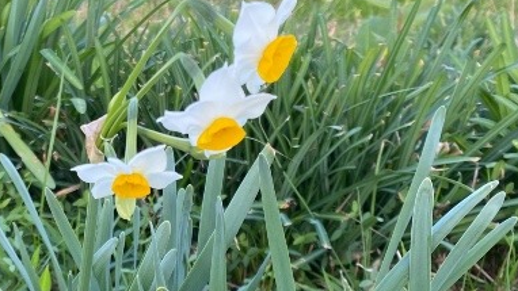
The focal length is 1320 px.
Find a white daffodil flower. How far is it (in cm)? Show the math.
Location: (217, 113)
Endpoints: (179, 133), (267, 94)
Size in pixels = sqrt((267 - 179)**2 + (133 - 94)**2) = 96 px
Actual size ~ 3.3 cm
Distance = focal length * actual size / size in pixels = 1320 * 3.3 / 96 = 45.4 cm
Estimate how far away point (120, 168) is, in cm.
45.9
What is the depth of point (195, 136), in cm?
45.0
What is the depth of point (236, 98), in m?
0.443
